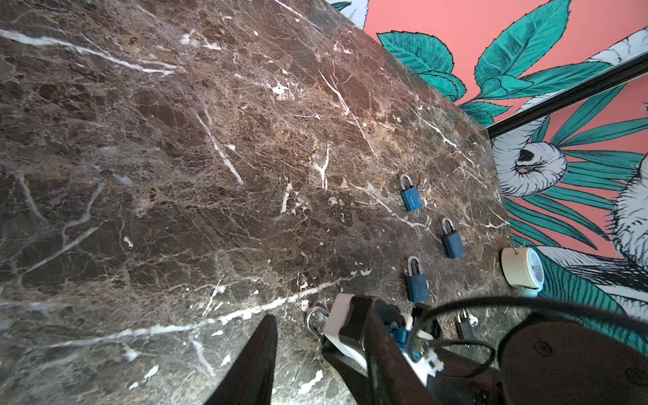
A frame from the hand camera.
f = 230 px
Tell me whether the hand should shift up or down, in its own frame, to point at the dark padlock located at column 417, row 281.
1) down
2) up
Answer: 1
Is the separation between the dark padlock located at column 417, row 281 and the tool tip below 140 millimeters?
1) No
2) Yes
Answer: 1
